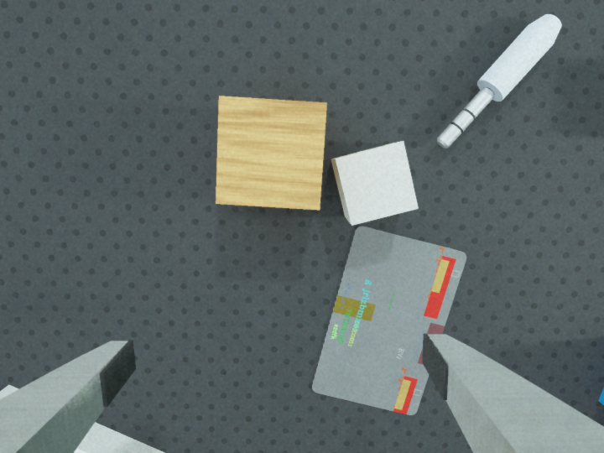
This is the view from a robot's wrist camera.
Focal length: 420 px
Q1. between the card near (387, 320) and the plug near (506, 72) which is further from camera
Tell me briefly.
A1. The card, by depth.

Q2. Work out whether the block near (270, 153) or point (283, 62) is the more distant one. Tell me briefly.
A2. Point (283, 62) is farther.

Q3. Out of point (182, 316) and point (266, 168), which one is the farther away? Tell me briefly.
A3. Point (182, 316), by depth.

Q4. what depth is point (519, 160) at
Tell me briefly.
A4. Approximately 189 mm.

